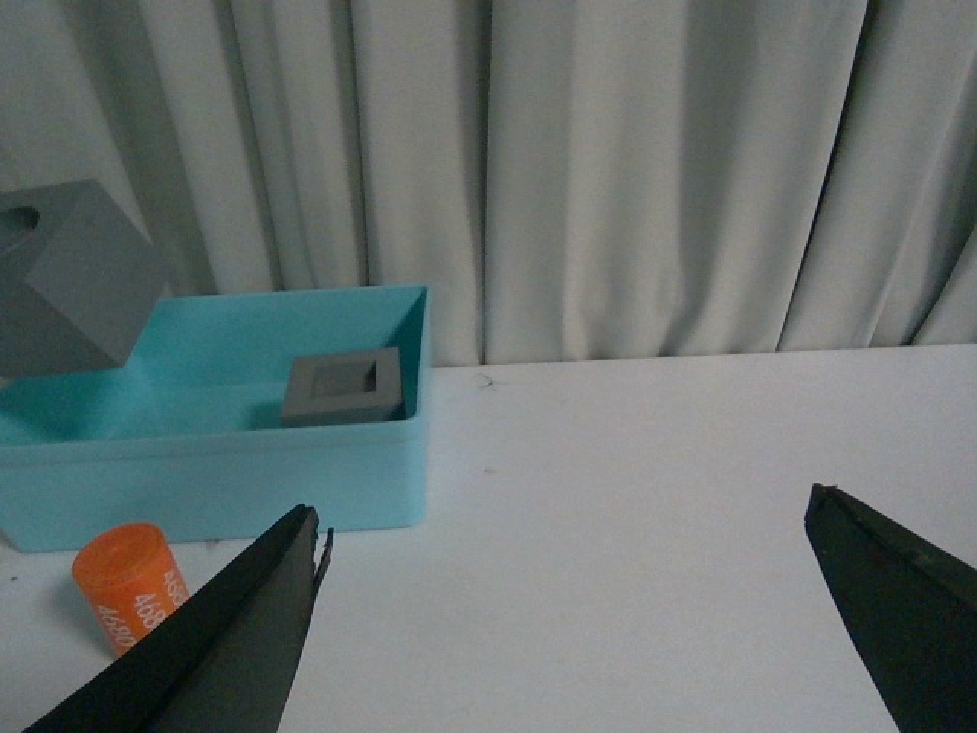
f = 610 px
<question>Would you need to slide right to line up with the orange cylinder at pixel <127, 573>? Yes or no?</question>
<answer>No</answer>
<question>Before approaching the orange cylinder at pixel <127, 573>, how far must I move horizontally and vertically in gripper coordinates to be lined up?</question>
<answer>0.203 metres left, 0.185 metres down</answer>
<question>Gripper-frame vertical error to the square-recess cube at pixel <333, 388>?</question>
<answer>0.183 metres down</answer>
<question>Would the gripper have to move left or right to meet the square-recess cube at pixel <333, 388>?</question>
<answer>Left</answer>
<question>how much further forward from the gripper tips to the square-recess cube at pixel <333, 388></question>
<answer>0.338 metres</answer>
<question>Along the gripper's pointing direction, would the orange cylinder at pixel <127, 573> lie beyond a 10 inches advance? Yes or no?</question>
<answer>No</answer>
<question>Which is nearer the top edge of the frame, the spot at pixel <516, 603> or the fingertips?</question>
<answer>The fingertips</answer>
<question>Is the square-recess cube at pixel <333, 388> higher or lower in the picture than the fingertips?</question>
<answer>Higher</answer>
